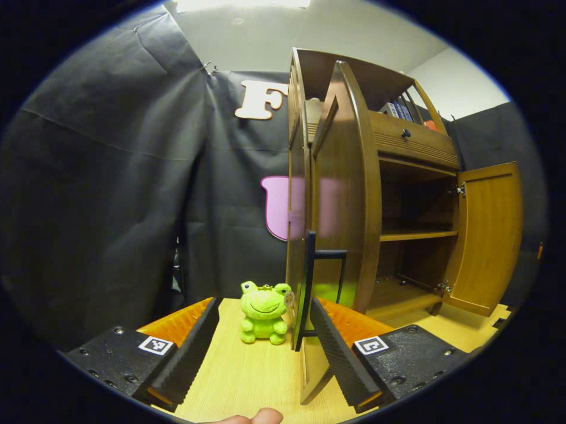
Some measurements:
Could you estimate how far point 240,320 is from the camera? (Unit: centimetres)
56.1 cm

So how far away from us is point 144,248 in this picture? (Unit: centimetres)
35.8 cm

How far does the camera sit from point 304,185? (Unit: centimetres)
40.1 cm

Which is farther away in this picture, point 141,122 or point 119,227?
point 141,122

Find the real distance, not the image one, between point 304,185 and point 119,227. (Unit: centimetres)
42.8 cm

